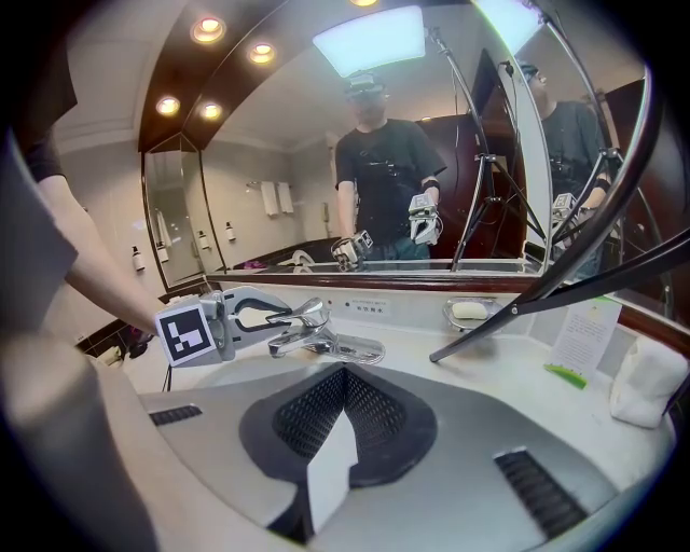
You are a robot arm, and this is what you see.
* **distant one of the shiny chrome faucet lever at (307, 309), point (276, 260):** Point (276, 260).
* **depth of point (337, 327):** 40 centimetres.
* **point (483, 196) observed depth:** 38 centimetres.
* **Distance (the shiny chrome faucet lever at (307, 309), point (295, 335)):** 5 centimetres.
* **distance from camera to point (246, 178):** 130 centimetres.
